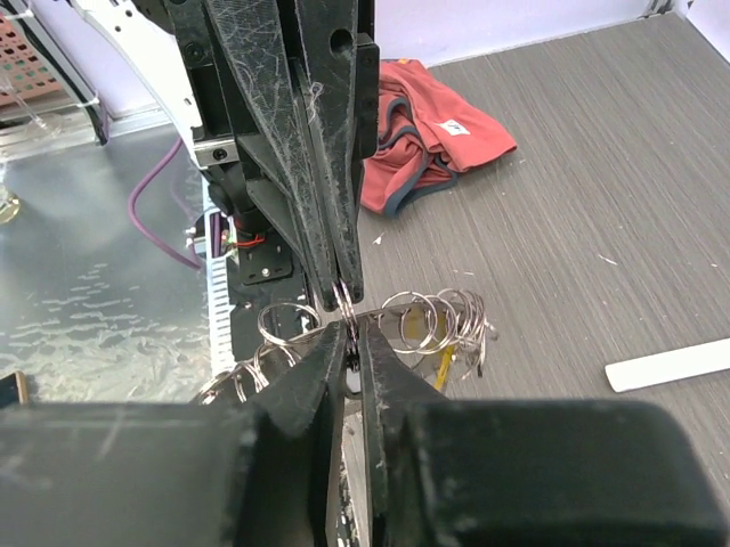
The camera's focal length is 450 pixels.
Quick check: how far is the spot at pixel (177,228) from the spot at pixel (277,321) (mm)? Approximately 224 millimetres.
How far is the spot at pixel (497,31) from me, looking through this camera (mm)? Close to 786 millimetres.
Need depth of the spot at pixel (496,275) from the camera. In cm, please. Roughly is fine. Its depth is about 57 centimetres.
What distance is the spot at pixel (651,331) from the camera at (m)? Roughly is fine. The camera is 0.51 metres from the spot at pixel (651,331).
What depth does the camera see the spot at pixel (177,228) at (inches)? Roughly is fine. Maybe 26 inches.
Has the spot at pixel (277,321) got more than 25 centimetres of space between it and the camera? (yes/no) Yes.
